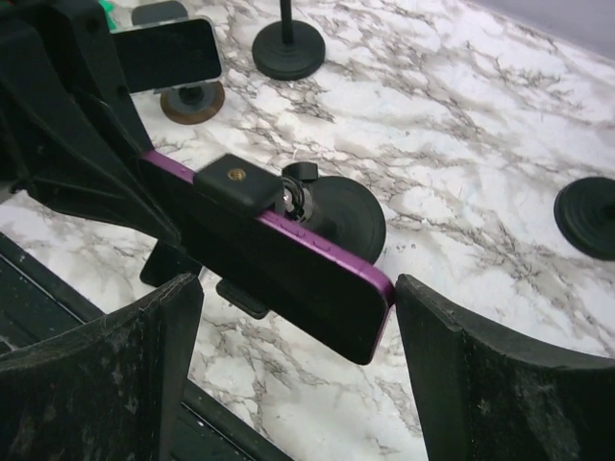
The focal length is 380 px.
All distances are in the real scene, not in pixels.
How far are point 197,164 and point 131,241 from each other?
13.2cm

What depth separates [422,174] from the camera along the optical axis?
502mm

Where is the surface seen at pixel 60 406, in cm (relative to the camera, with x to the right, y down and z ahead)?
(-4.5, 3.1, 6.6)

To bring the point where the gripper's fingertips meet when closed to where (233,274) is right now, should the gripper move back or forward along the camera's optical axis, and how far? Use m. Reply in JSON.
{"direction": "forward", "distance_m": 0.052}

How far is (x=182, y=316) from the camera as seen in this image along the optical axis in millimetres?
126

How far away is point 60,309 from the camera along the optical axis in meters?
0.444

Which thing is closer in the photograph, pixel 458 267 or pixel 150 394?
pixel 150 394

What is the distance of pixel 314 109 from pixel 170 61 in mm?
199

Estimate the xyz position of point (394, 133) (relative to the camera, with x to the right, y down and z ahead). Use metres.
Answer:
(0.118, -0.140, 0.527)

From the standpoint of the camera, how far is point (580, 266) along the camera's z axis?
1.489 ft

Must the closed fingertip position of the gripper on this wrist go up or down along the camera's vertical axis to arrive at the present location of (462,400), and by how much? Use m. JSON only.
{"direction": "down", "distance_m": 0.017}

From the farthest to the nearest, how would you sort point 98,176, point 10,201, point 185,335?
point 10,201, point 98,176, point 185,335

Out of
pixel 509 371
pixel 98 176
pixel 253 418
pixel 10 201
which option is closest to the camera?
pixel 509 371

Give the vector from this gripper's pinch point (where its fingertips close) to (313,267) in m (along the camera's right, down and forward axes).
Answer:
(0.007, -0.005, 0.007)

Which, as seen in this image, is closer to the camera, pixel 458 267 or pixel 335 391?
pixel 335 391

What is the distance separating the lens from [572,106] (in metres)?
0.541

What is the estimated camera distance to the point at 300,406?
1.318 ft

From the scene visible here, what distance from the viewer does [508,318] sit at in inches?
17.02

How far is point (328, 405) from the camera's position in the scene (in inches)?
15.82

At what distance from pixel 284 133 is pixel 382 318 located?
0.421 m

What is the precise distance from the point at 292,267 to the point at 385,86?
1.544 feet

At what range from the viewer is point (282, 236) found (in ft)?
0.515

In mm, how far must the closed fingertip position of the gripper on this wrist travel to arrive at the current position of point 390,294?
37

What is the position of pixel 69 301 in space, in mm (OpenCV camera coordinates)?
(-289, 81, 448)

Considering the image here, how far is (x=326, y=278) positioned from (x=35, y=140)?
15.8 cm

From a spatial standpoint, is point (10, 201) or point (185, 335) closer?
point (185, 335)

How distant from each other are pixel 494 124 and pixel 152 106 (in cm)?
49.4
